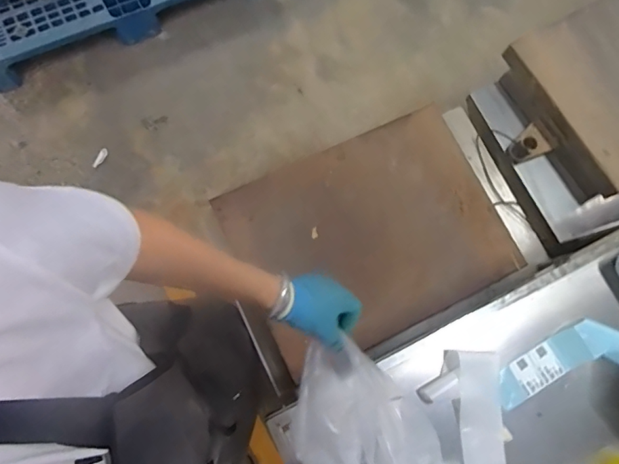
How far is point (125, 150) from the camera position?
63.64 inches

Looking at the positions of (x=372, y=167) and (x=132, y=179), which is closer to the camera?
(x=372, y=167)

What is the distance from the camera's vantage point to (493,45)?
174.6cm

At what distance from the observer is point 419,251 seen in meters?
1.029

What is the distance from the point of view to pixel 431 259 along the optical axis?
3.355 feet

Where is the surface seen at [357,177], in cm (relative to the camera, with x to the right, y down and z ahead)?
(11.2, -12.7, 105.7)

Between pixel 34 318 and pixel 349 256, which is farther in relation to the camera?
pixel 349 256

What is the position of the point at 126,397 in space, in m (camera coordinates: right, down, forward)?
(-0.113, 0.102, 0.280)

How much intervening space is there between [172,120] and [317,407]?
4.452ft

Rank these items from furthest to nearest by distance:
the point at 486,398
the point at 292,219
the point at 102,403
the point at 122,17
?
the point at 122,17 → the point at 292,219 → the point at 486,398 → the point at 102,403

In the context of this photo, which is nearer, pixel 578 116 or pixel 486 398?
pixel 486 398

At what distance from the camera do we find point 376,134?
1.073 meters

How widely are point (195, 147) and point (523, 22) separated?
1.353 m

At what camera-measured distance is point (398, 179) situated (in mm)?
1068

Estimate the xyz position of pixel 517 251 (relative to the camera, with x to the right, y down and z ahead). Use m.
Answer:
(0.468, 0.045, 1.028)

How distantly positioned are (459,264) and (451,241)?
5.5 cm

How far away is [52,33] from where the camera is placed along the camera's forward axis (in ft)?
5.087

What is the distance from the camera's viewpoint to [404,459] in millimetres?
525

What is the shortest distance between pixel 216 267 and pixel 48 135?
1352 mm

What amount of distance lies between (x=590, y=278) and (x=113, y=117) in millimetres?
1523

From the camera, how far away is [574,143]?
1.153 m

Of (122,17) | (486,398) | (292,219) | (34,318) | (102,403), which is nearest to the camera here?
(34,318)

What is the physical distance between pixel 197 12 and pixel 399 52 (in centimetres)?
80.0
